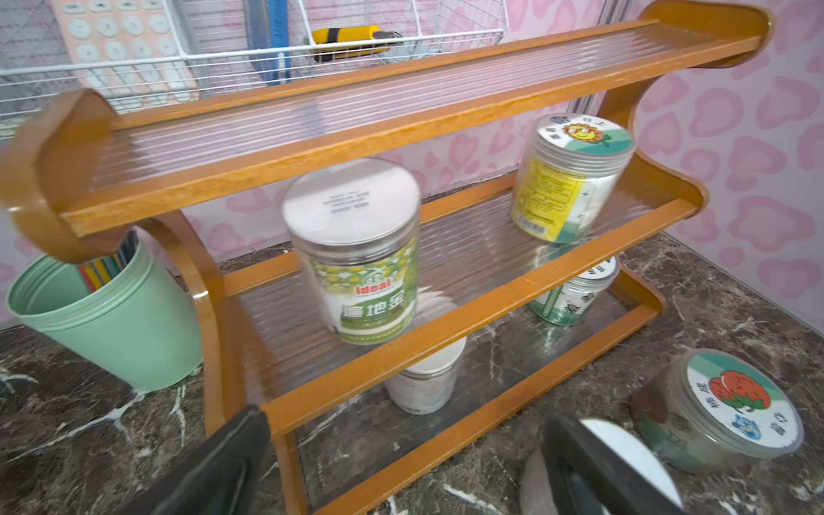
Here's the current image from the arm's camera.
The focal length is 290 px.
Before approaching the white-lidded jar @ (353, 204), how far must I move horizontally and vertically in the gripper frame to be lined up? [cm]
left by 2.8; up by 3.8
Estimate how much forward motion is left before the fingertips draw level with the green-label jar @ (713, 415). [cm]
9.9
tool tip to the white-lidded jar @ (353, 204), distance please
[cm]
11.0
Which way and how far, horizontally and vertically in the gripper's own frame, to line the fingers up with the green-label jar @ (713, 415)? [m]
right by 0.265; down by 0.135
